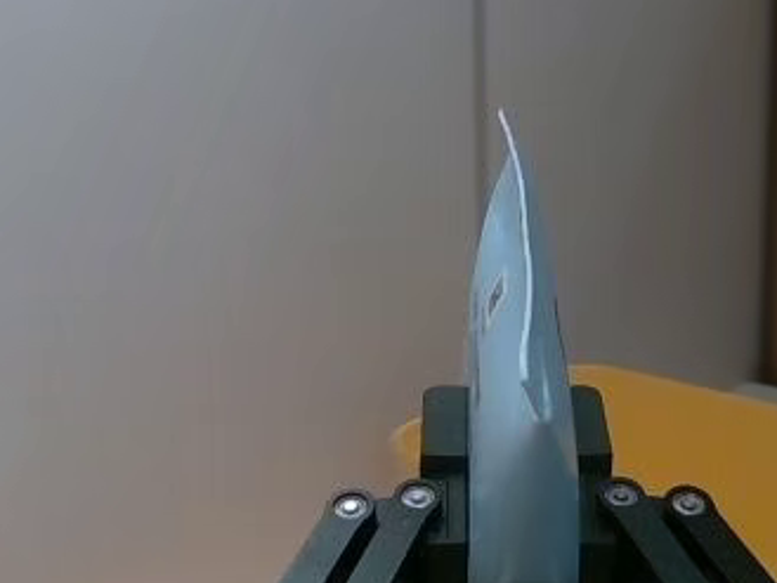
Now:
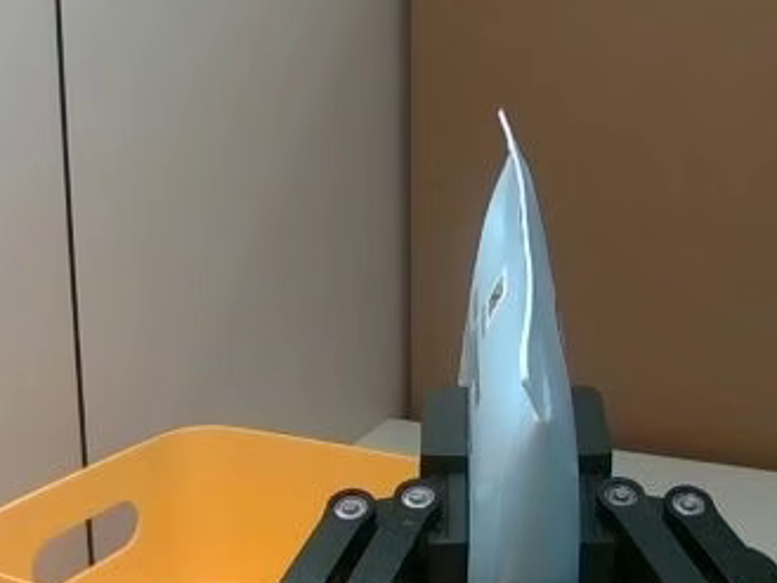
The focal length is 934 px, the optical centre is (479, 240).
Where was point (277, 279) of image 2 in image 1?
[648, 237]
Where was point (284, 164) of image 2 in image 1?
[659, 128]
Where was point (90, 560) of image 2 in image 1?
hidden
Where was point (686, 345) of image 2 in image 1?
out of view
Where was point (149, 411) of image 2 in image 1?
hidden
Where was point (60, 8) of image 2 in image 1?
out of view
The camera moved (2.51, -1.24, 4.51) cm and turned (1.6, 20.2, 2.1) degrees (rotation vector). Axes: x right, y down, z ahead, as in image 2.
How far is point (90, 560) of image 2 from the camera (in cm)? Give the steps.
Same point in image 1: hidden, so can't triangulate
Depth by eye ≈ 59.1 cm
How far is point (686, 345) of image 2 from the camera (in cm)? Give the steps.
Same point in image 1: out of view, so can't triangulate
Depth by eye ≈ 87.7 cm
